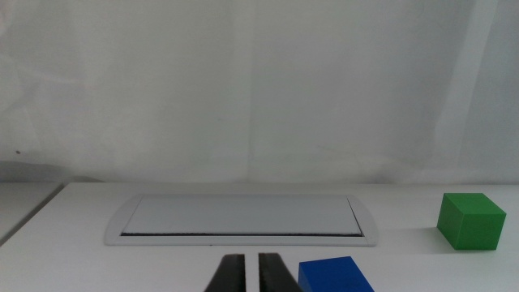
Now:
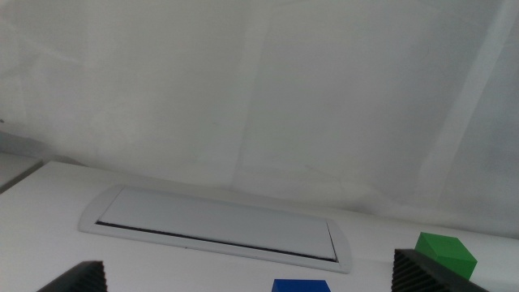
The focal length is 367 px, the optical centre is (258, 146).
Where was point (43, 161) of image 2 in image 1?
[63, 184]
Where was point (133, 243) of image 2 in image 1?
[159, 249]
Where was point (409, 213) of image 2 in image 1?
[431, 176]
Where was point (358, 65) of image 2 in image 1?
[353, 36]
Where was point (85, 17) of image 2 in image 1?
[76, 37]
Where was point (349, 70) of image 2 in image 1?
[344, 42]
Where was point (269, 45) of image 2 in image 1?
[260, 31]
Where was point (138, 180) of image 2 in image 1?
[156, 187]
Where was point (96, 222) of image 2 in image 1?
[121, 234]
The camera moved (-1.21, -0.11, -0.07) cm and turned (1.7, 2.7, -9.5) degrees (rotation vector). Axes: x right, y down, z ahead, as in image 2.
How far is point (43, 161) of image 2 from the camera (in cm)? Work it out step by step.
Same point in image 1: (63, 184)
Lens distortion: small
Without the rotation = (63, 184) rotated by (-1.7, -2.7, 9.5) degrees = (35, 161)
Shift in x = 35 - 43 = -8 px, too small to triangulate
Depth ~ 58.0 cm
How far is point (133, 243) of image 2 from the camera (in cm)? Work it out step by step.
Same point in image 1: (159, 249)
Lens distortion: small
Without the rotation = (159, 249) rotated by (-1.7, -2.7, 9.5) degrees = (122, 243)
Shift in x = 122 - 133 = -11 px
Pixels from centre = 122 - 258 = -136 px
Depth = (focal length * move right - pixels from centre * move ahead) / shift = (367 * (-1.21) - (-136) * (-0.07)) / (-11) = (-444.07 - 9.52) / (-11) = -453.59 / (-11) = 41.2 cm
